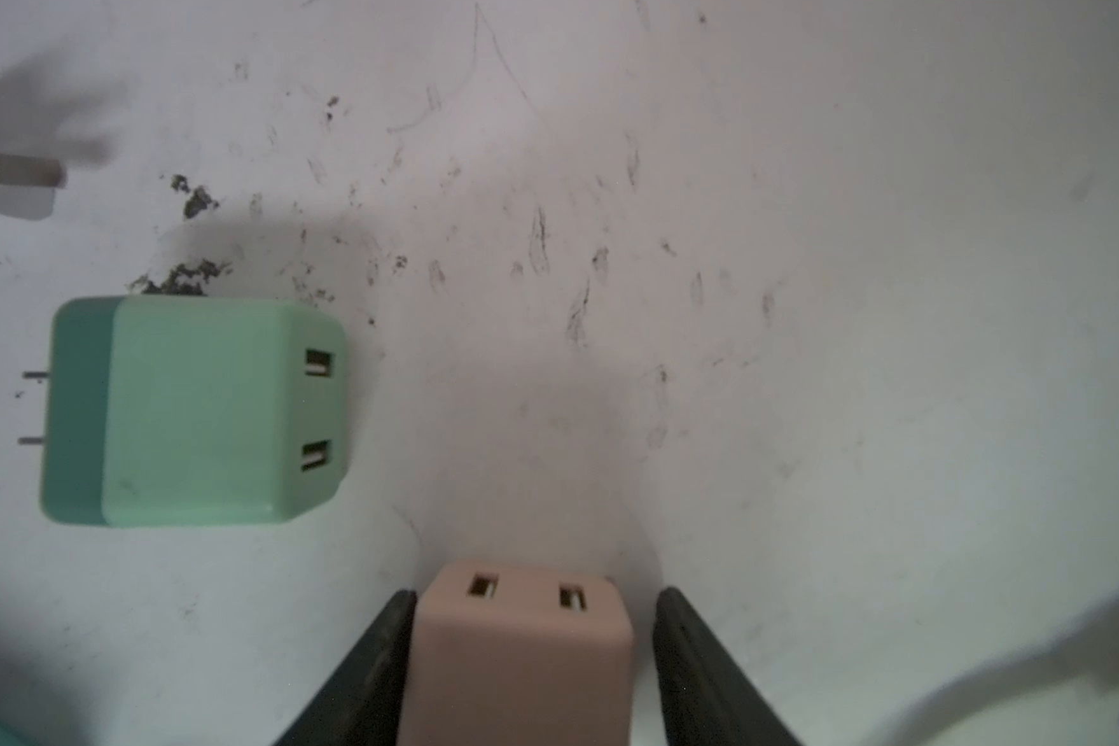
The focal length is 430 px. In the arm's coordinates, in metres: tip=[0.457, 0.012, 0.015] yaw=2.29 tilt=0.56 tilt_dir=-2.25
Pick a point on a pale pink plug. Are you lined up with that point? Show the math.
Pale pink plug: at (522, 652)
Spot straight below the gripper: (530, 610)
Offset right in the picture ≈ 0.000 m
Offset up in the picture ≈ 0.003 m
Picture right, in the arm's axes = (cos(yaw), sin(yaw)) = (cos(2.29), sin(2.29)) = (-0.659, 0.752)
Picture up, in the arm's axes = (-sin(yaw), cos(yaw)) = (-0.752, -0.659)
Move = offset right × picture right + offset up × picture up = 0.000 × (-0.659, 0.752) + 0.003 × (-0.752, -0.659) = (-0.002, -0.002) m
New position = tip + move = (0.457, 0.012) + (-0.002, -0.002) = (0.455, 0.010) m
Length of the move = √((-0.002)² + (-0.002)²) = 0.003 m
Lined up (within 0.02 m)? 0.003 < 0.02, so yes
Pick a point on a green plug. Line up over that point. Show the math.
Green plug: at (191, 415)
Spot straight below the gripper: (530, 610)
Offset right in the picture ≈ -0.060 m
Offset up in the picture ≈ 0.041 m
Picture right, in the arm's axes = (cos(yaw), sin(yaw)) = (cos(2.29), sin(2.29)) = (-0.659, 0.752)
Picture up, in the arm's axes = (-sin(yaw), cos(yaw)) = (-0.752, -0.659)
Move = offset right × picture right + offset up × picture up = -0.060 × (-0.659, 0.752) + 0.041 × (-0.752, -0.659) = (0.009, -0.072) m
New position = tip + move = (0.457, 0.012) + (0.009, -0.072) = (0.466, -0.060) m
Length of the move = √(0.009² + (-0.072)²) = 0.073 m
Lined up to begin with (within 0.02 m)? 0.073 ≥ 0.02, so no
